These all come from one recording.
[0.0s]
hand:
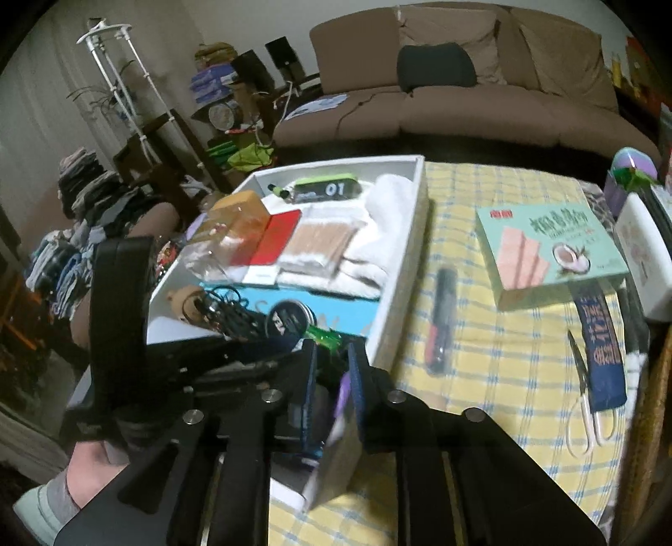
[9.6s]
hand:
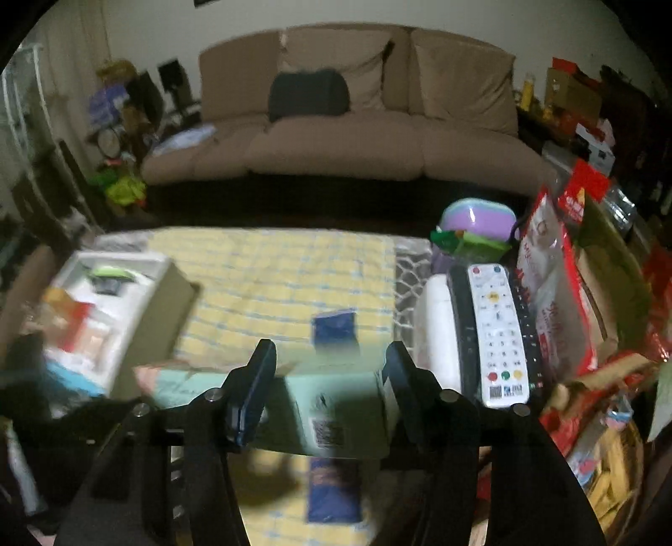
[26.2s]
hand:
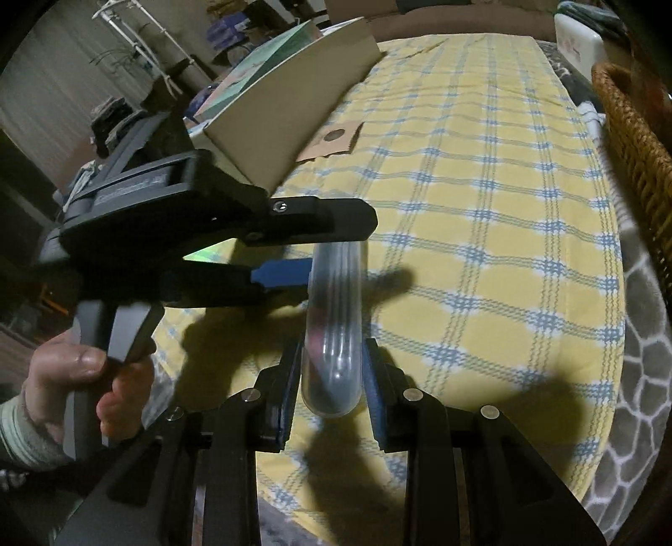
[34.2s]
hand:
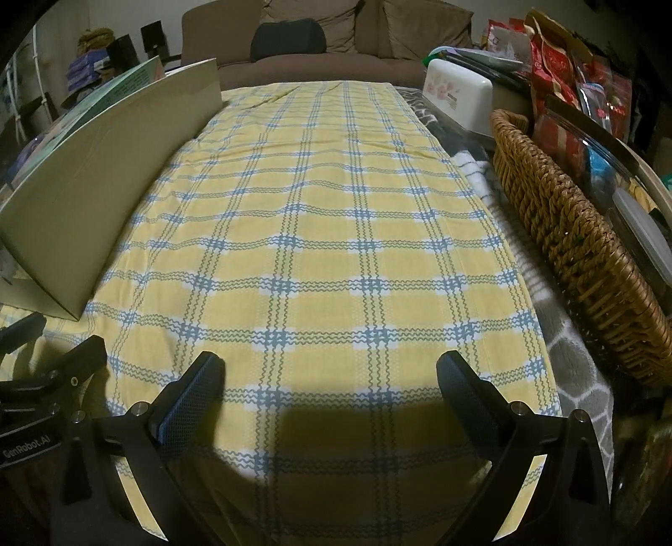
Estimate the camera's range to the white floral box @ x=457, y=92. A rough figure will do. 228 mm
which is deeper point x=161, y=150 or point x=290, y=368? Point x=161, y=150
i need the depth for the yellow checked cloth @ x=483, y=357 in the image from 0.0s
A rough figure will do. 222 mm
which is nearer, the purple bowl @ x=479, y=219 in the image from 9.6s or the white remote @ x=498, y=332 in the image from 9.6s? The white remote
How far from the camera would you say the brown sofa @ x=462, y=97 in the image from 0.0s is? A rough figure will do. 704 mm
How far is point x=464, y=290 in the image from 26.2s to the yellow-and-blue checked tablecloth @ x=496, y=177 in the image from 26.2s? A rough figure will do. 91 mm
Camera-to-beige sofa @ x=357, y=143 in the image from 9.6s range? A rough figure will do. 786 mm
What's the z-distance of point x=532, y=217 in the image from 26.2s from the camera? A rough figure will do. 117 mm
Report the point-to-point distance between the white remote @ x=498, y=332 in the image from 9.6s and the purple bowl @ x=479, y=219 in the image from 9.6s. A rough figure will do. 177 mm
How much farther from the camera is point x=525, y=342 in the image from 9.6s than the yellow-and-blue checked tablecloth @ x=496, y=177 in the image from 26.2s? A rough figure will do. 27 mm
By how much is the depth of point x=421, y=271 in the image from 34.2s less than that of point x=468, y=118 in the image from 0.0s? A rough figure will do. 526 mm
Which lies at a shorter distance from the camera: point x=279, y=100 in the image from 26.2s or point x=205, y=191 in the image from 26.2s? Point x=205, y=191 in the image from 26.2s
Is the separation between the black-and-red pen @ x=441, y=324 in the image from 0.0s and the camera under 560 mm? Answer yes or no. Yes
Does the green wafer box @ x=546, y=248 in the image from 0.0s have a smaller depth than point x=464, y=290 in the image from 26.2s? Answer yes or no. No
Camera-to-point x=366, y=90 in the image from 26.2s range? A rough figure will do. 280 mm
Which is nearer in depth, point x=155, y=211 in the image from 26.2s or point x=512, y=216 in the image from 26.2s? Point x=155, y=211 in the image from 26.2s
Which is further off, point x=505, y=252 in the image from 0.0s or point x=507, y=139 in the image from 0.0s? Point x=507, y=139 in the image from 0.0s
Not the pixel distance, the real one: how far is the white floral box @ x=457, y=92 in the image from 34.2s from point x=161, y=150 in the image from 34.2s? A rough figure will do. 348 mm
